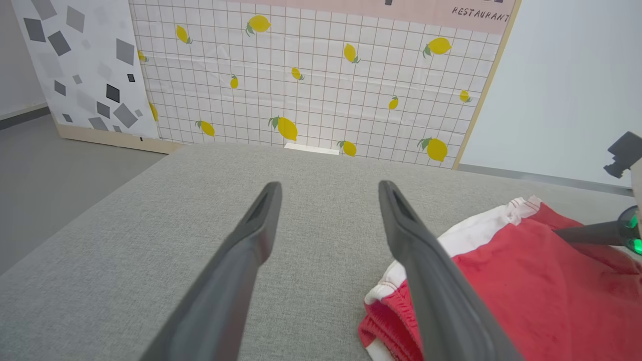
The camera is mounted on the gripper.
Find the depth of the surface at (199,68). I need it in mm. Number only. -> 884
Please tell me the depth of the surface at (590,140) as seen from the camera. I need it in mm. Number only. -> 982
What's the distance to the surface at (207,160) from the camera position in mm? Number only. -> 410
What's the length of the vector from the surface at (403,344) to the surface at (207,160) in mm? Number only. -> 374
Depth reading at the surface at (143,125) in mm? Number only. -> 1034
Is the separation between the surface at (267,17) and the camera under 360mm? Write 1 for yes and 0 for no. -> 0
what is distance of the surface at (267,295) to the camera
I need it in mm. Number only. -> 207
